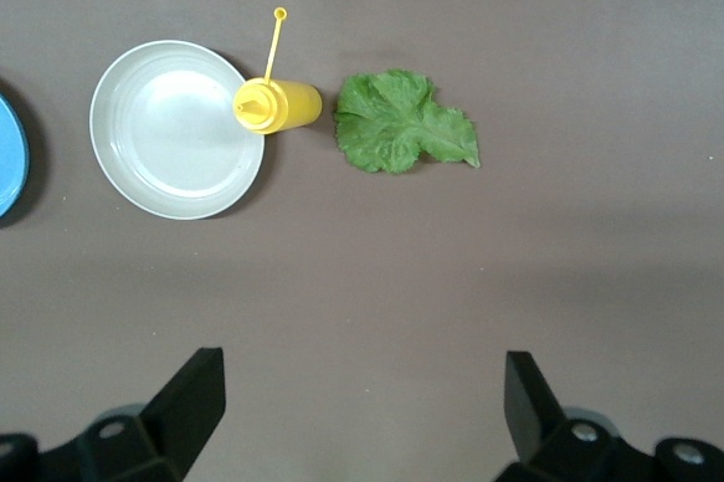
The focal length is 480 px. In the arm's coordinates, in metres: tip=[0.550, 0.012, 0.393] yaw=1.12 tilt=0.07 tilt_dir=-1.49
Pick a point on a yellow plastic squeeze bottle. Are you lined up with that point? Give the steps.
Yellow plastic squeeze bottle: at (268, 104)
Going straight down, the gripper lands at: (407, 188)
Gap right in the picture ~ -0.105 m
Gap up in the picture ~ 0.093 m
Picture right, in the arm's axes = (cos(yaw), sin(yaw)) = (cos(1.12), sin(1.12)) = (0.436, 0.900)
Picture up, in the arm's axes = (-sin(yaw), cos(yaw)) = (-0.900, 0.436)
Move = gap right * picture right + gap up * picture up = -0.105 * (0.436, 0.900) + 0.093 * (-0.900, 0.436) = (-0.129, -0.054) m
New position = tip + move = (0.550, 0.012) + (-0.129, -0.054) = (0.421, -0.042) m
Length of the move = sqrt((-0.129)**2 + (-0.054)**2) = 0.140 m
Lined up (within 0.02 m)? 0.140 >= 0.02, so no
